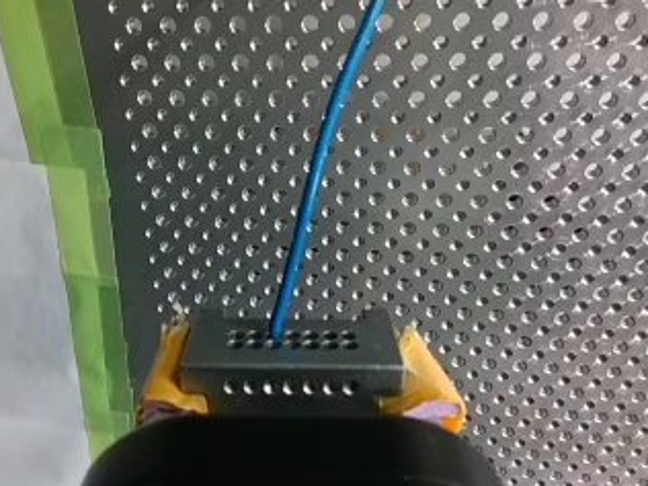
dist point 132,185 to point 583,284?
Options: 29.2 cm | 9.7 cm | 16.9 cm

29.2 cm

dist point 583,310 to point 540,136?
Options: 41.9 cm | 18.5 cm | 12.3 cm | 27.8 cm

12.3 cm

dist point 640,415 to point 497,245?
Options: 16.9 cm | 69.8 cm | 43.5 cm | 27.1 cm

16.9 cm

Depth order question: does point 480,345 come after point 540,136 going away from the camera?
Options: No | Yes

Yes

Depth of point 583,284 from the viewer?
Options: 66.8 cm | 39.7 cm

39.7 cm

Depth of point 497,245 from the viewer?
Options: 39.0 cm | 15.2 cm | 24.3 cm

39.0 cm

Point 640,415 — depth?
Options: 93.1 cm | 43.9 cm

43.9 cm

Give the depth of point 583,310 relative to the camera.
Options: 59.9 cm | 40.7 cm

40.7 cm

